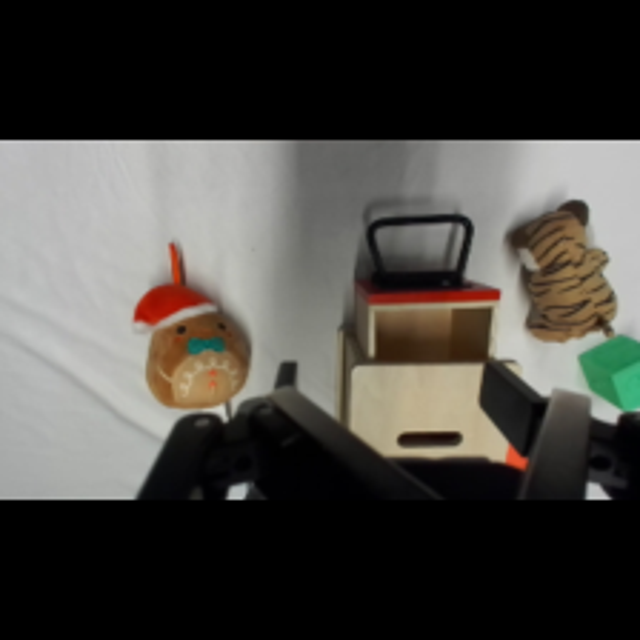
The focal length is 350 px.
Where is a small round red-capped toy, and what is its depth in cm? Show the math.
Position in the image: (198, 358)
Endpoints: (145, 297), (226, 400)
Size in pixels = √((226 − 145)² + (400 − 297)²) = 131 px
Actual size ≈ 13.0 cm
Depth = focal length × actual size / size in pixels = 350 × 13.0 / 131 = 34.7 cm
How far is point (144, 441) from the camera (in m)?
0.446
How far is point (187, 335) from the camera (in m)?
0.335
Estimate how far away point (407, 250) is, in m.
0.388
